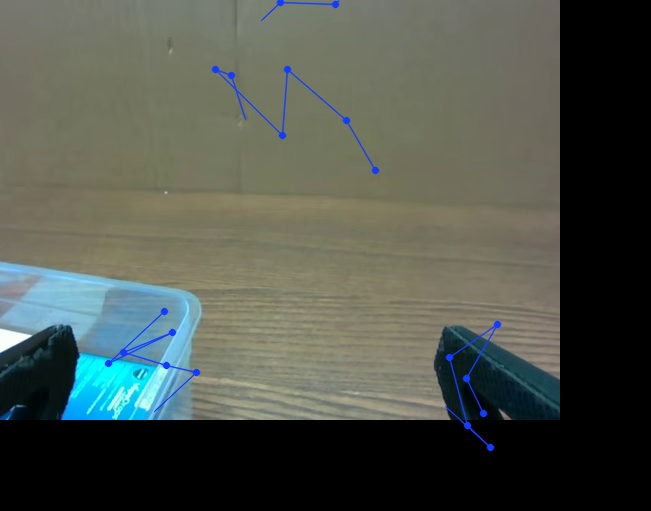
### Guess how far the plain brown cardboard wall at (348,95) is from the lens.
56.4 cm.

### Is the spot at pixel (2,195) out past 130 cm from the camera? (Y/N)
N.

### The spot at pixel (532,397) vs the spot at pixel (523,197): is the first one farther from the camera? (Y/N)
N.

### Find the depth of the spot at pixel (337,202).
61.7 cm.

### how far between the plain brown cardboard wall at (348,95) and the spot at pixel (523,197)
32.0 cm.

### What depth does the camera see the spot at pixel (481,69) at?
54.0 cm.

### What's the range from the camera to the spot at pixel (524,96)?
55.2 cm.

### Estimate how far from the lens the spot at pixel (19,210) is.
56.6 cm.

